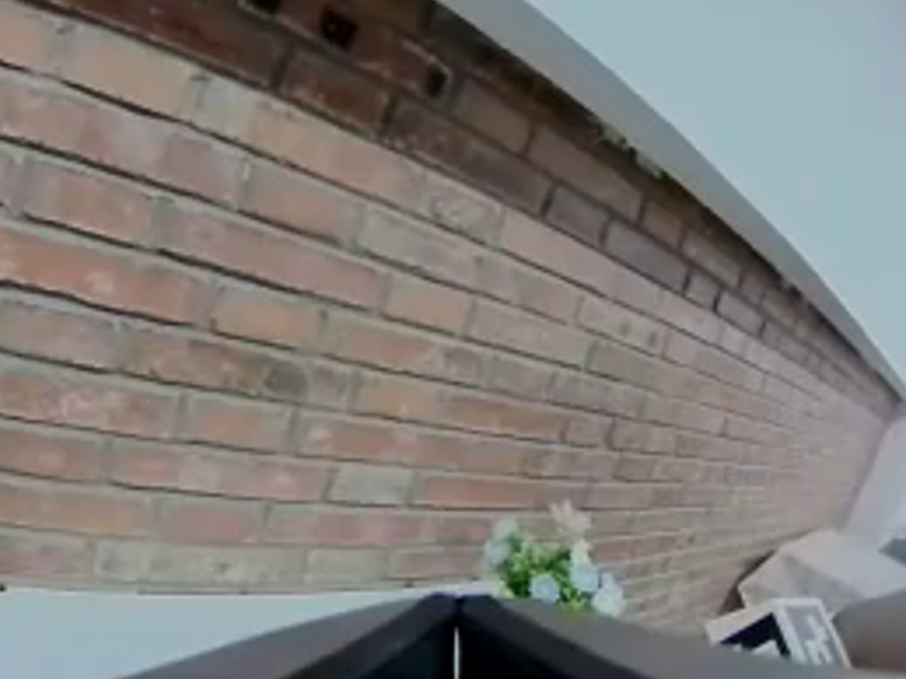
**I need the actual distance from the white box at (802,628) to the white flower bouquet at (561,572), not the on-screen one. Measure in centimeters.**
roughly 34.7 centimeters

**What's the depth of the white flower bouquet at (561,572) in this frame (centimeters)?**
roughly 59.9 centimeters

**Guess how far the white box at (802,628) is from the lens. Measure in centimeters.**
roughly 27.6 centimeters

